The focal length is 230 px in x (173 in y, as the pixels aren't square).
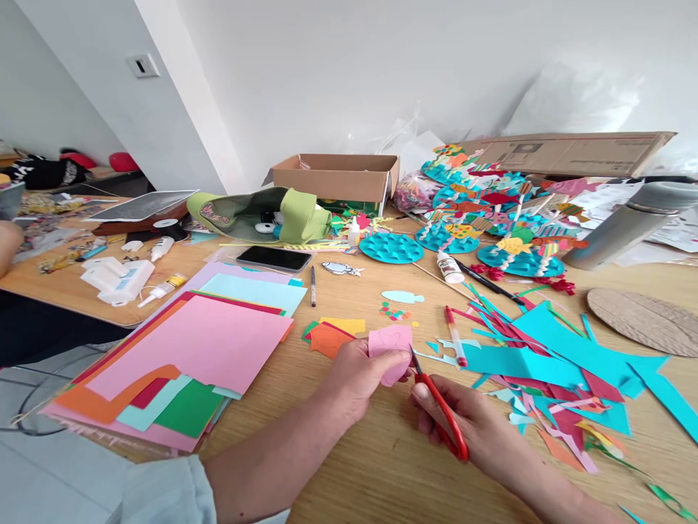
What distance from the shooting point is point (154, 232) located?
62.5cm

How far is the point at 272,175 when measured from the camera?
0.618 meters

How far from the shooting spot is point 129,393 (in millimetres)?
270

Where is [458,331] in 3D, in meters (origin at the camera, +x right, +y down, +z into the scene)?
(0.167, 0.142, 0.374)

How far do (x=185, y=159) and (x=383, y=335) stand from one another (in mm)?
1370

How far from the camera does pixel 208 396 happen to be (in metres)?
0.273

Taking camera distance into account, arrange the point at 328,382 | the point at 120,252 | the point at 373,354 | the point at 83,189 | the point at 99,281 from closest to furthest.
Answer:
the point at 328,382
the point at 373,354
the point at 99,281
the point at 120,252
the point at 83,189

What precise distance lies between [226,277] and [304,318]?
21.3 centimetres

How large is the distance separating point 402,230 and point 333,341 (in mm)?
442

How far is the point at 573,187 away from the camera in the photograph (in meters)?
0.518

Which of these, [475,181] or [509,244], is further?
[475,181]

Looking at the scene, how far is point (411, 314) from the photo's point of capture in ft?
1.319

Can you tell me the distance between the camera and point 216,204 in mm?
454

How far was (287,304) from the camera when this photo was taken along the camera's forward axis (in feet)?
1.308

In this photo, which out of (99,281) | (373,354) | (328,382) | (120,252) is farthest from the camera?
(120,252)

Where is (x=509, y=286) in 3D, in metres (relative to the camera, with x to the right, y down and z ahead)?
(0.298, 0.061, 0.463)

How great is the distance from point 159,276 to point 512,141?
111.8 cm

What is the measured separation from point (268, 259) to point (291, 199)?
0.239m

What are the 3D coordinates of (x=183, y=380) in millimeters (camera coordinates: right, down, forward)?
(-226, 212, 287)

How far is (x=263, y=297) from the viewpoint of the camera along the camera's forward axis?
0.411 metres

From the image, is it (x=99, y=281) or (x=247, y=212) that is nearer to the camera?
(x=99, y=281)

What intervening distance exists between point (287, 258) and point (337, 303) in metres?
0.228

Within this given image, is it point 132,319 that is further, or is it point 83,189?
point 83,189
